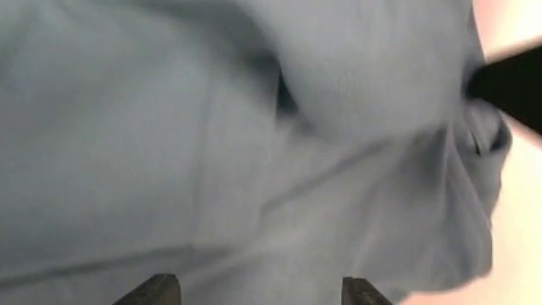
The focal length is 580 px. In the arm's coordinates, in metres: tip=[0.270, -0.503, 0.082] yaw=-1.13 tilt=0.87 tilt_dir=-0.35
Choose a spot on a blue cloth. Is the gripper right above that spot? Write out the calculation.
Blue cloth: pixel (60, 47)
Spot straight below the gripper: (157, 236)
Gap right in the image ≈ -0.024 m
Gap up in the image ≈ 0.060 m
Image right, in the arm's axes = (cos(yaw), sin(yaw)) = (cos(-1.13), sin(-1.13)) = (0.427, -0.904)
Image up, in the arm's axes = (-sin(yaw), cos(yaw)) = (0.904, 0.427)
Move = gap right × image right + gap up × image up = -0.024 × (0.427, -0.904) + 0.060 × (0.904, 0.427) = (0.044, 0.047) m
Goal = tip + move = (0.270, -0.503) + (0.044, 0.047) = (0.314, -0.456) m
Length of the move = √(0.044² + 0.047²) = 0.064 m
Lined up (within 0.02 m)? 0.064 ≥ 0.02, so no
